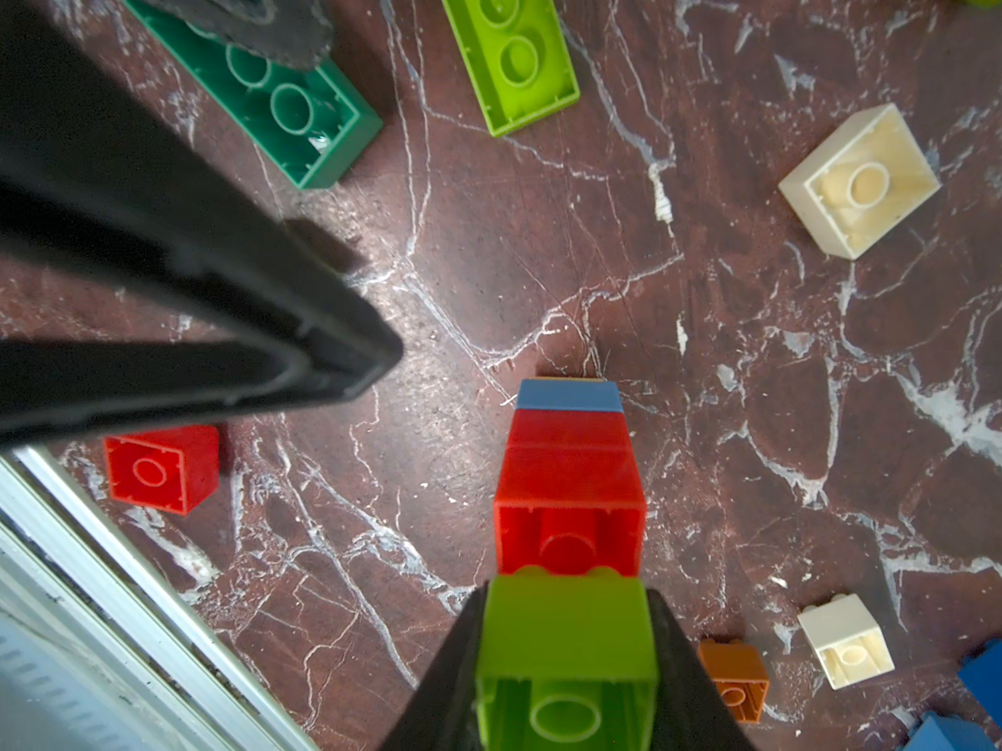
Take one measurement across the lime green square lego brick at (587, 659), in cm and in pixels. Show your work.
Physical span ≈ 3.1 cm
Edges: (477, 659), (655, 659)
Span in the image = 655 − 477 = 178 px
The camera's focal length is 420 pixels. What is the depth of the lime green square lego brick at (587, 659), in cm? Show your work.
Distance = focal length × physical span / span in the image = 420 × 3.1 / 178 = 7.3 cm
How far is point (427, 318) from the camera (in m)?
0.177
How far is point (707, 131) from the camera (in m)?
0.153
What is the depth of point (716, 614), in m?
0.234
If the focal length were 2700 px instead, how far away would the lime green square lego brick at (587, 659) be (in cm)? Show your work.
Distance = focal length × physical span / span in the image = 2700 × 3.1 / 178 = 47.0 cm
